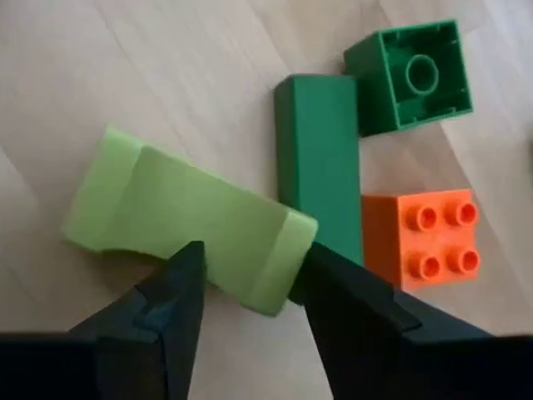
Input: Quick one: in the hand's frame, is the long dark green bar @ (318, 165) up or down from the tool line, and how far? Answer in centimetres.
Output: 2.5 cm up
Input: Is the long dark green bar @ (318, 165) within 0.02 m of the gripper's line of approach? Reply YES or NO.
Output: NO
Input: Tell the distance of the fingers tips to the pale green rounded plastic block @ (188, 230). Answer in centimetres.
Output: 2.3 cm
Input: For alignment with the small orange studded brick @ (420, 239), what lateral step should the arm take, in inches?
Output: 2.2 in to the right
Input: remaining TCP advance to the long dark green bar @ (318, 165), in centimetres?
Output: 1.7 cm
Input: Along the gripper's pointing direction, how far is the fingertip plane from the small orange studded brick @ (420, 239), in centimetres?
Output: 1.3 cm
